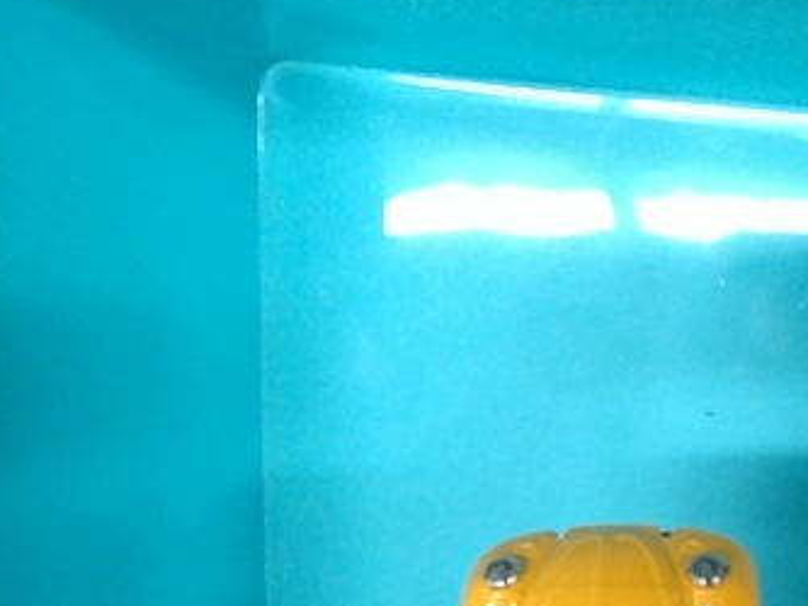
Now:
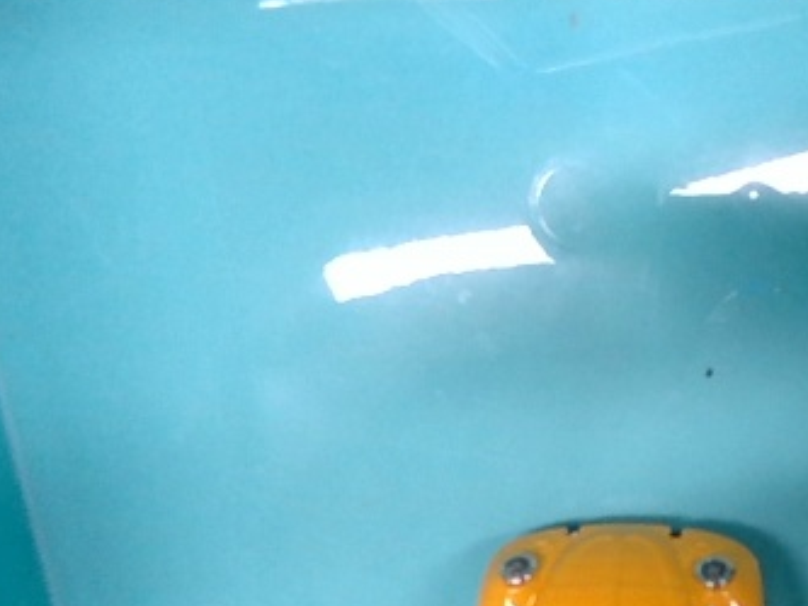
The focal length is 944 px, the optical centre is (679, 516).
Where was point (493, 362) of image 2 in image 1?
[577, 380]
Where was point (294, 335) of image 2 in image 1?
[456, 340]
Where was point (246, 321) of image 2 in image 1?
[428, 326]
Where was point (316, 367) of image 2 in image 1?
[466, 362]
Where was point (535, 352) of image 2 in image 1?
[604, 379]
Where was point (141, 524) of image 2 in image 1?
[332, 439]
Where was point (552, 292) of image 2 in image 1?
[621, 345]
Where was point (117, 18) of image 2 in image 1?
[390, 132]
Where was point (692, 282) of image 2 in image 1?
[708, 356]
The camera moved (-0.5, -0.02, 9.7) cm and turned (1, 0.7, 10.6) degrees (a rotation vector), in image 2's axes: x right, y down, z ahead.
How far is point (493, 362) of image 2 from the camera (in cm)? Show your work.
Match in image 1: (577, 380)
Lens distortion: small
Corrected for the turn = (577, 380) rotated by (-1, -0.7, -10.6) degrees = (544, 419)
Disparity in y = 419 - 362 = 57 px
Pixels from centre = 419 - 516 = -97 px
Depth = (focal length · move down - pixels from centre · move ahead) / disparity = (944 · (-0.02) - (-97) · 9.7) / 57 = (-18.88 - (-940.9)) / 57 = 922.02 / 57 = 16.2 cm
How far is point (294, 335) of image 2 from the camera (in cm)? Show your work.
Match in image 1: (456, 340)
Lens distortion: small
Corrected for the turn = (456, 340) rotated by (-1, -0.7, -10.6) degrees = (417, 401)
Disparity in x = 417 - 294 = 123 px
Pixels from centre = 417 - 679 = -262 px
Depth = (focal length · move right - pixels from centre · move ahead) / disparity = (944 · (-0.5) - (-262) · 9.7) / 123 = (-472 - (-2541.4)) / 123 = 2069.4 / 123 = 16.8 cm
